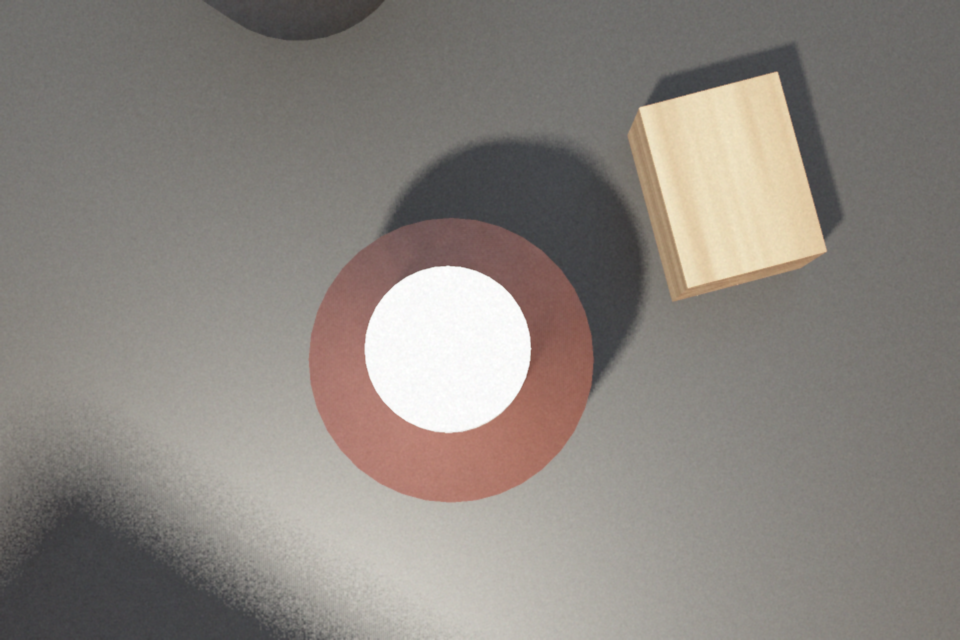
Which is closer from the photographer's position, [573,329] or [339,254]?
[573,329]

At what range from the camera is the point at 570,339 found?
1.424 feet

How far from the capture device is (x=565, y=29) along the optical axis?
540mm

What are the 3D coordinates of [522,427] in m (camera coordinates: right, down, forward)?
(0.008, 0.021, 0.426)

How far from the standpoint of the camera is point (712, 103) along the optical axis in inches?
19.56

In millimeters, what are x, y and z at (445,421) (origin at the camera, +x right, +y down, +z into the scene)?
(-6, 18, 400)

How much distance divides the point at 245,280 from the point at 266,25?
67 mm

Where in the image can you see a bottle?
(451, 360)

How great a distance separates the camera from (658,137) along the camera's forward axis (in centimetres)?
49.6

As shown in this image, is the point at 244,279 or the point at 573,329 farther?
the point at 244,279

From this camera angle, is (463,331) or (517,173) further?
(517,173)

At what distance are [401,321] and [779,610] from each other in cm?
17.0

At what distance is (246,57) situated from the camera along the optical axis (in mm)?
539

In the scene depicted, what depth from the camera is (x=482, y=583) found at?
53.1 centimetres

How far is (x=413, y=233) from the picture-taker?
0.439 metres

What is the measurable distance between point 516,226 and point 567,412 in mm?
109

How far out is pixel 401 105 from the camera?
53.9cm

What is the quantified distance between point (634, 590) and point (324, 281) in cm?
10.6
